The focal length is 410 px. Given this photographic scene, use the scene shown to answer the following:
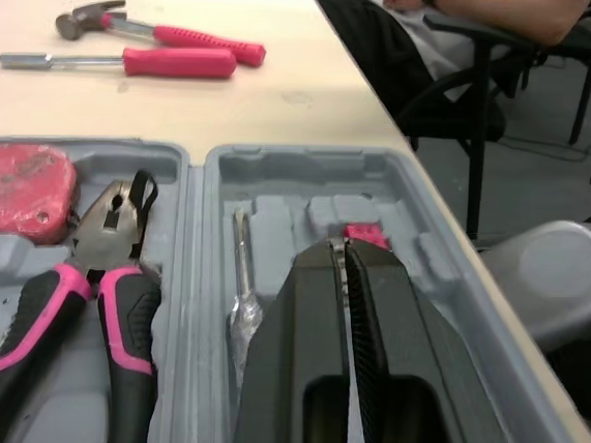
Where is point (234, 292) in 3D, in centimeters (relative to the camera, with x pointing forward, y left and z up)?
(17.1, 2.5, -2.9)

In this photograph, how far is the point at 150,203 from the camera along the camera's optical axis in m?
0.19

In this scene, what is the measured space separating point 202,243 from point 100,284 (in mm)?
43

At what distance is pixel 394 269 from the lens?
0.08 metres

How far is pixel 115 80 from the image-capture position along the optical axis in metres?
0.32

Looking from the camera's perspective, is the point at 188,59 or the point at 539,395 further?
the point at 188,59

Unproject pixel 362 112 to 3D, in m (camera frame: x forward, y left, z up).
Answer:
(0.325, -0.054, 0.087)

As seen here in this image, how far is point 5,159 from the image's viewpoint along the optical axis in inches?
7.80

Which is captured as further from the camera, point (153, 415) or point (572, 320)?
point (572, 320)

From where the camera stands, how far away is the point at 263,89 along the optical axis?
33.4 centimetres

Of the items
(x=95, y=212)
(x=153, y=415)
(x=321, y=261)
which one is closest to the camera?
(x=321, y=261)

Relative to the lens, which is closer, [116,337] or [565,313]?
[116,337]

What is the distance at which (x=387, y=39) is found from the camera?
87.2 centimetres

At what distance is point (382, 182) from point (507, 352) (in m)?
0.12

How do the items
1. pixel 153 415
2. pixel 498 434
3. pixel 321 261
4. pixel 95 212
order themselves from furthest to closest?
pixel 95 212 > pixel 153 415 > pixel 321 261 > pixel 498 434

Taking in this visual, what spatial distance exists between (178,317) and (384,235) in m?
0.10

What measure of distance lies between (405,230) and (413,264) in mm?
28

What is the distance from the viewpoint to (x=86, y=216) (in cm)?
18.1

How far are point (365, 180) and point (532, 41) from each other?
2.498ft

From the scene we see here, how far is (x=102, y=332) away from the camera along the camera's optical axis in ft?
0.51

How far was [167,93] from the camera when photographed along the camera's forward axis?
0.31 meters

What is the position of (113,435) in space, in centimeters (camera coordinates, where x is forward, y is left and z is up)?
(12.5, 5.5, -6.4)

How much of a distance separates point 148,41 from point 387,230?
0.30 meters
